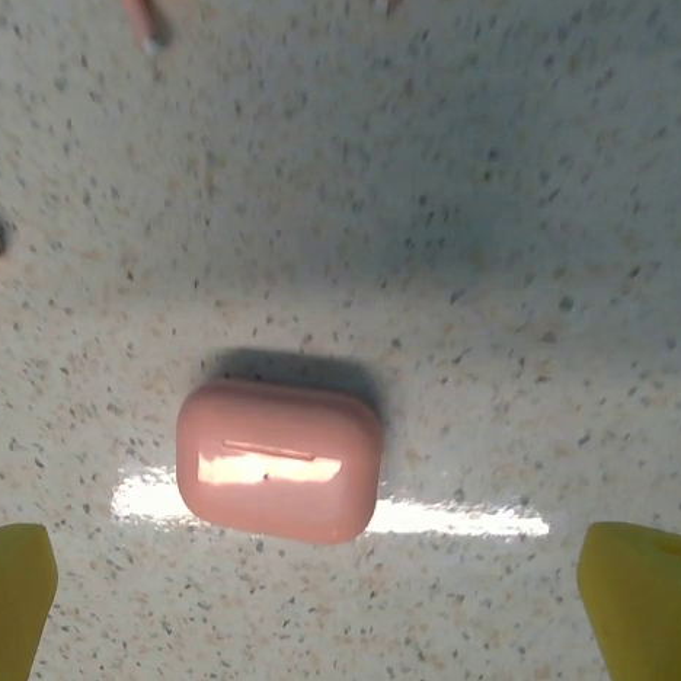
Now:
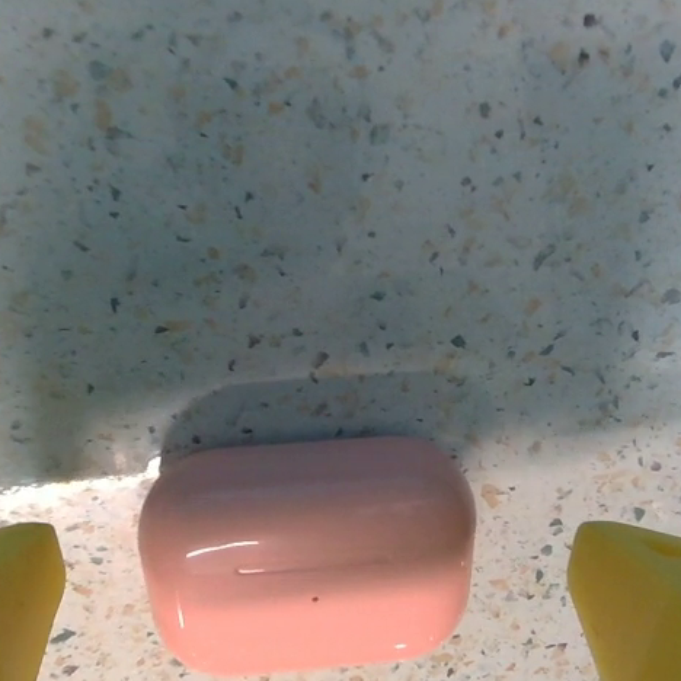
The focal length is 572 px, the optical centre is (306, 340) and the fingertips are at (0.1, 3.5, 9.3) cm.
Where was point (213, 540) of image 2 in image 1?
[214, 421]
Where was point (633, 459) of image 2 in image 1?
[519, 455]
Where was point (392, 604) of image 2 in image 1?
[313, 496]
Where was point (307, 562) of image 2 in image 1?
[264, 446]
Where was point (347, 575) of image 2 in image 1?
[286, 462]
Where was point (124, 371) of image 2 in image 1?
[194, 324]
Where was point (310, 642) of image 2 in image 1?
[258, 507]
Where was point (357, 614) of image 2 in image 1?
[289, 496]
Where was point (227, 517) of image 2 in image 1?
[226, 412]
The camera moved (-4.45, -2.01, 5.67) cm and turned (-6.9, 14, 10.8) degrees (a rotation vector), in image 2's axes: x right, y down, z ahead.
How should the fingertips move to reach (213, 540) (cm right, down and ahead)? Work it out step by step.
Match in image 1: (214, 421)
Lens distortion: small
With the camera's turn undone = (214, 421) rotated by (6.9, -14, -10.8) degrees = (76, 385)
Parallax in y = 385 - 540 = -155 px
Pixels from centre = 385 - 340 = 45 px
Depth = (focal length × move down - pixels from centre × move ahead) / parallax = (572 × (-2.01) - 45 × 5.67) / (-155) = (-1149.72 - 255.15) / (-155) = -1404.87 / (-155) = 9.1 cm
Right of the camera = (x - centre x) × depth / focal length = (213 - 306) × 9.1 / 572 = -1.5 cm
Down from the camera = (y - centre y) × depth / focal length = (540 - 340) × 9.1 / 572 = 3.2 cm
From the fingertips = (right, down, depth) - fingertips = (-1.5, 3.2, 9.1) - (0.1, 3.5, 9.3) = (-1.6, -0.3, -0.2) cm
Between the fingers? yes
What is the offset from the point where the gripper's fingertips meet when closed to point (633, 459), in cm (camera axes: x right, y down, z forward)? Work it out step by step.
Match in image 1: (519, 455)
Lens distortion: small
With the camera's turn undone = (519, 455) rotated by (6.9, -14, -10.8) degrees = (379, 354)
Parallax in x = 379 - 633 = -254 px
Pixels from centre = 379 - 306 = 73 px
Depth = (focal length × move right - pixels from centre × move ahead) / parallax = (572 × (-4.45) - 73 × 5.67) / (-254) = (-2545.4 - 413.91) / (-254) = -2959.31 / (-254) = 11.7 cm
Right of the camera = (x - centre x) × depth / focal length = (633 - 306) × 11.7 / 572 = 6.7 cm
Down from the camera = (y - centre y) × depth / focal length = (459 - 340) × 11.7 / 572 = 2.4 cm
From the fingertips = (right, down, depth) - fingertips = (6.7, 2.4, 11.7) - (0.1, 3.5, 9.3) = (6.6, -1.1, 2.4) cm
Between the fingers? no
